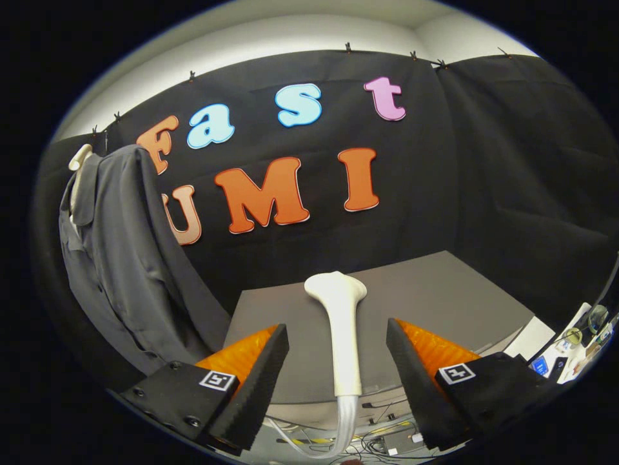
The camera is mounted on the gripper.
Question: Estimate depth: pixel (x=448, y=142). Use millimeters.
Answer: 844 millimeters.

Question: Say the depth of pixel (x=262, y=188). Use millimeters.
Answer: 855 millimeters.

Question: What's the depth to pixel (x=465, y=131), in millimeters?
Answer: 738 millimeters.

